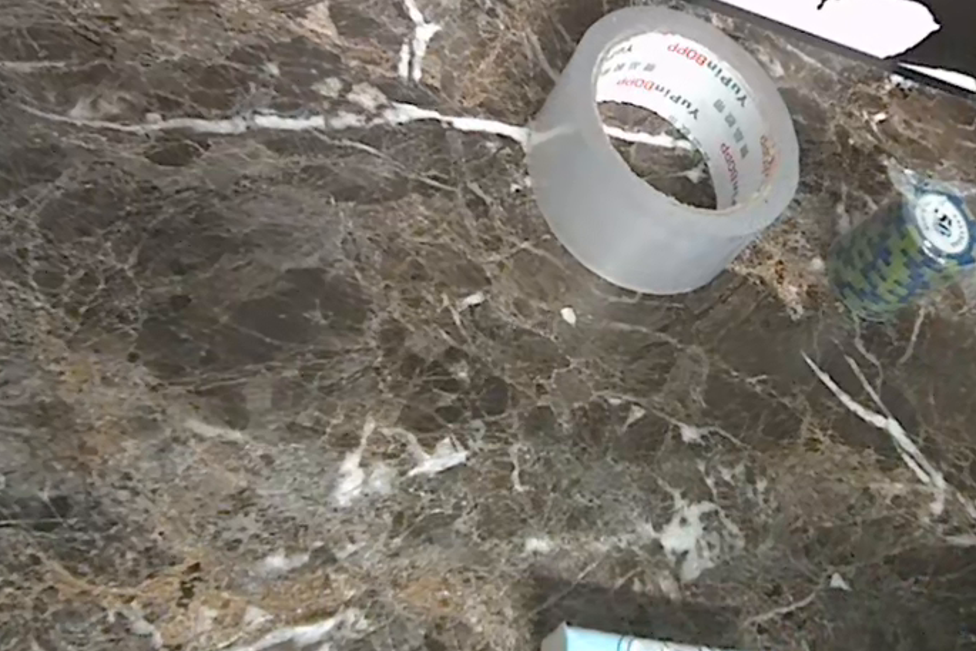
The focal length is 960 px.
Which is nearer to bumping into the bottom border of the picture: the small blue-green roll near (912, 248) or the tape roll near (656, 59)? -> The small blue-green roll
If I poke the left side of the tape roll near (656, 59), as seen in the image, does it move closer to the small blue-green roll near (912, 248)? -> Yes
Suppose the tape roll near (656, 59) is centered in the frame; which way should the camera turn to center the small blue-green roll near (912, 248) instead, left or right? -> Right
